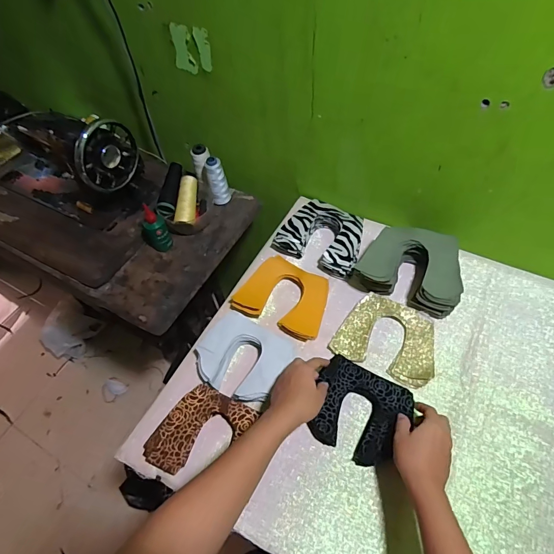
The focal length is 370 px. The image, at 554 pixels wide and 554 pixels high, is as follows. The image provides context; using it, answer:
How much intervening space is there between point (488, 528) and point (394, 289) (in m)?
0.372

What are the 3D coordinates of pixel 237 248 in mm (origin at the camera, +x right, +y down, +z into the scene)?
(-122, -89, 1142)

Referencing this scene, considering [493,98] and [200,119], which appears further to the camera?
[200,119]

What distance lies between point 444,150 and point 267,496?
598 mm

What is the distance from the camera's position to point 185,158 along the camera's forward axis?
0.975 meters

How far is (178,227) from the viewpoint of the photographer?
0.785 metres

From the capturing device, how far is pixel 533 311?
649 millimetres

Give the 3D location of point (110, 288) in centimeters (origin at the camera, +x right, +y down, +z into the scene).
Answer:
(-34.1, 2.5, 75.9)

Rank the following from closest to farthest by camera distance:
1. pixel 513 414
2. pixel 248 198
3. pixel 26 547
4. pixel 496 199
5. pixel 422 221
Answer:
1. pixel 513 414
2. pixel 496 199
3. pixel 422 221
4. pixel 248 198
5. pixel 26 547

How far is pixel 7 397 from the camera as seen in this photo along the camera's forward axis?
1472 millimetres

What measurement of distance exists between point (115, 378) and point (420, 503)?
132.6 centimetres

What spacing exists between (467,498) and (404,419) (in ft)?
0.442

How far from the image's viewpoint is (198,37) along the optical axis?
69.0 cm

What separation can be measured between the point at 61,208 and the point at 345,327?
71.3 cm

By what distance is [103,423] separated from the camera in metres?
1.330

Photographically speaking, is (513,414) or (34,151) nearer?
(513,414)

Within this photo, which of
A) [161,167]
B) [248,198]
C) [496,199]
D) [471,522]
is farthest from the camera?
[161,167]

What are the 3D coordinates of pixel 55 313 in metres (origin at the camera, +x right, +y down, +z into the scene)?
(-0.893, 0.149, 1.492)

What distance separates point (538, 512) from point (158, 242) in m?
0.762

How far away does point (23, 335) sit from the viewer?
1.631 meters

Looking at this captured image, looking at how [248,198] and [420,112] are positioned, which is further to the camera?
[248,198]

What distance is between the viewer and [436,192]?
0.671 meters

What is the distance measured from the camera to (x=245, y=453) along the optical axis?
0.414 metres
